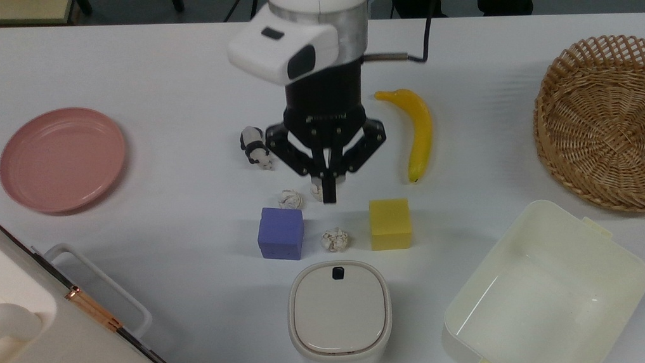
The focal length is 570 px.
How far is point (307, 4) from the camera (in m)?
0.460
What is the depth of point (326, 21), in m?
0.469
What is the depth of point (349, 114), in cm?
56.9
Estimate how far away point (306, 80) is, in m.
0.514
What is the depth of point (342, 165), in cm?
61.4
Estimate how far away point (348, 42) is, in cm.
49.1
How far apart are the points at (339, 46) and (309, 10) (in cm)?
3.8
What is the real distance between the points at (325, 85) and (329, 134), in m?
0.073
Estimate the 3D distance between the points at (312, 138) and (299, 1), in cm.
14.6
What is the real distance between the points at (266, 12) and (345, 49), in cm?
7.4
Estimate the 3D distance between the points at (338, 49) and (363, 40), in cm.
3.0
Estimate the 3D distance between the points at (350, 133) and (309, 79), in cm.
8.8
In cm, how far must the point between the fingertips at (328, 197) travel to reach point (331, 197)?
1.5
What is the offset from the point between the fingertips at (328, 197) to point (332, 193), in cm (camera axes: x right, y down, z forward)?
0.7, -0.3, -1.7
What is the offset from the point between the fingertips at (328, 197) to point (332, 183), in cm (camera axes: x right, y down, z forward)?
0.7, -1.5, -2.7
